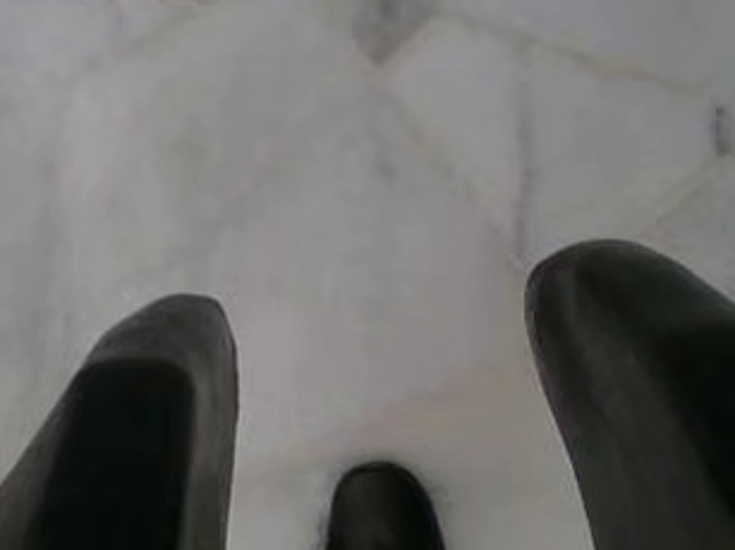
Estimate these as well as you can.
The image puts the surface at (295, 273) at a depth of 66.9 centimeters.
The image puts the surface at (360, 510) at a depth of 64.4 centimeters.
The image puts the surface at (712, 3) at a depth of 65.5 centimeters.
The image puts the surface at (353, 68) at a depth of 66.9 centimeters.
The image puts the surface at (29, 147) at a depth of 68.4 centimeters.
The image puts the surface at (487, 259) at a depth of 66.0 centimeters.
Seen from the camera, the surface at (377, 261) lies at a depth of 66.5 centimeters.
